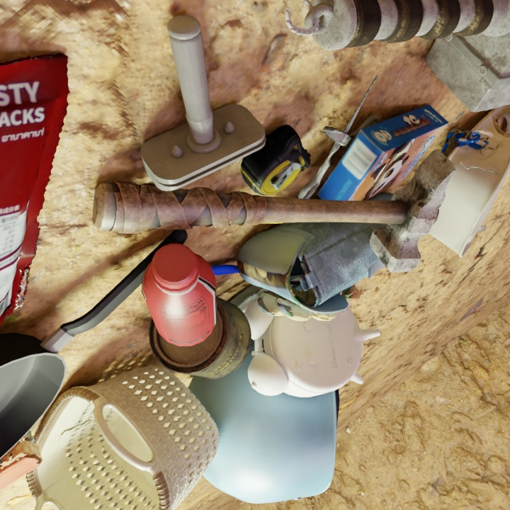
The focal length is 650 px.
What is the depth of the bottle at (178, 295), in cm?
58.0
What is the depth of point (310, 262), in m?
0.809
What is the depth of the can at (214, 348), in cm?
70.6
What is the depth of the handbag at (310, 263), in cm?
71.1
